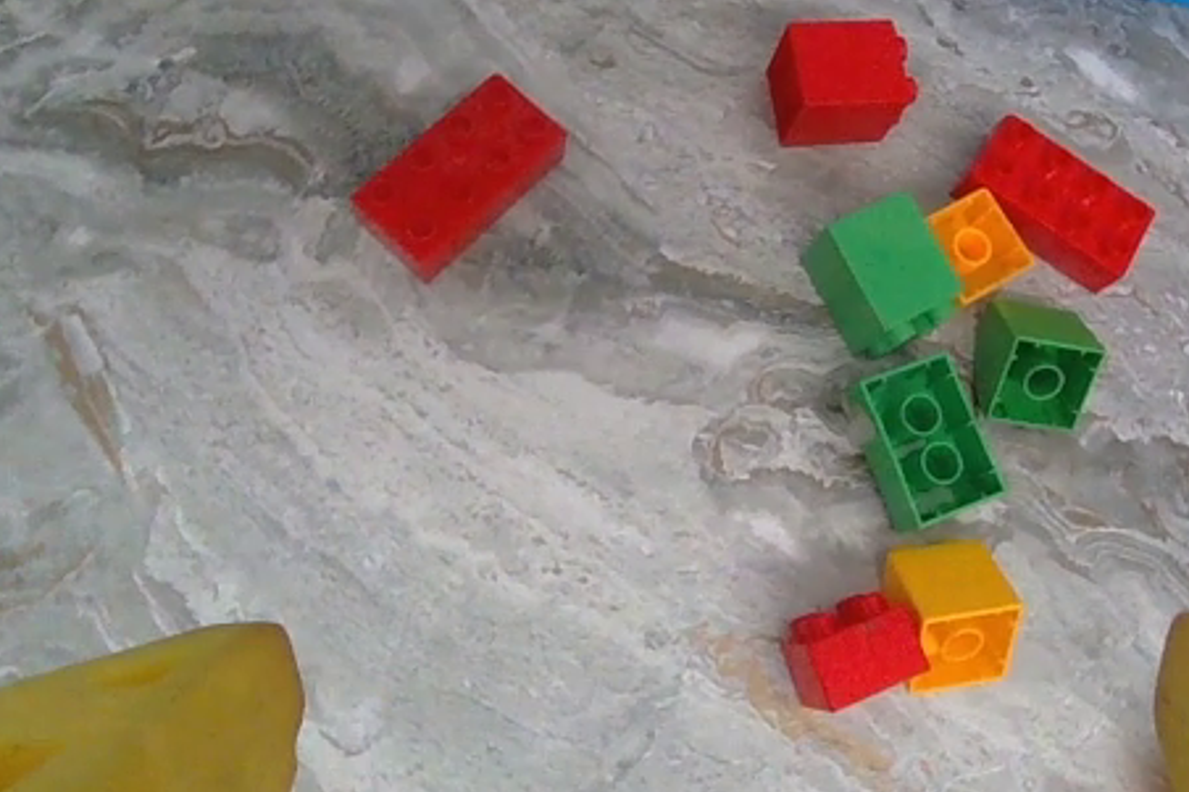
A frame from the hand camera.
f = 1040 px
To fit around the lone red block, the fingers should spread 36 mm.
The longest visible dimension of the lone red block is 64 mm.
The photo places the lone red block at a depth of 321 mm.
